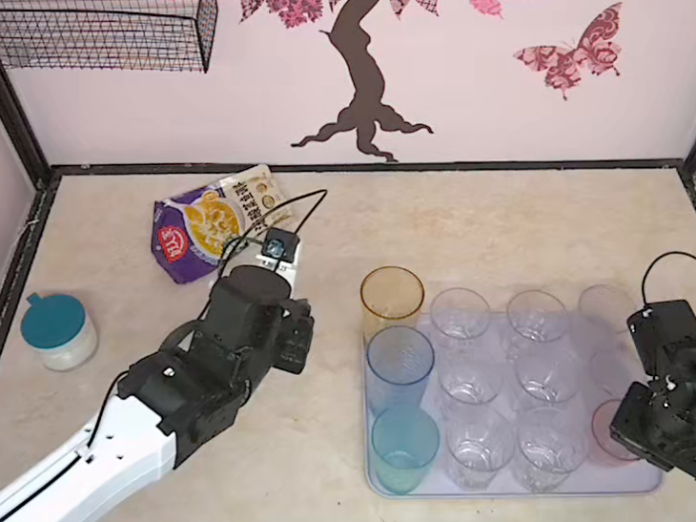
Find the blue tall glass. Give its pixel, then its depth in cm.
(396, 374), 81.8 cm
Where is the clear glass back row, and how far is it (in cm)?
(548, 376), 90.2 cm
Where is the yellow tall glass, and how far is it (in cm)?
(395, 297), 90.5 cm
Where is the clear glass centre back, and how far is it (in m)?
(551, 451), 0.893 m
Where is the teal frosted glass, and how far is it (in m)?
(402, 440), 0.888 m
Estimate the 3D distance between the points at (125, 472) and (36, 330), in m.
0.517
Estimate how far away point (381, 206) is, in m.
1.192
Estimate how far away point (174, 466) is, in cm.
55.2
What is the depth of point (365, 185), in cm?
121.8
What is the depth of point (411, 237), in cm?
114.4
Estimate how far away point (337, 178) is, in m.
1.225
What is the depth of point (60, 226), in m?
1.156
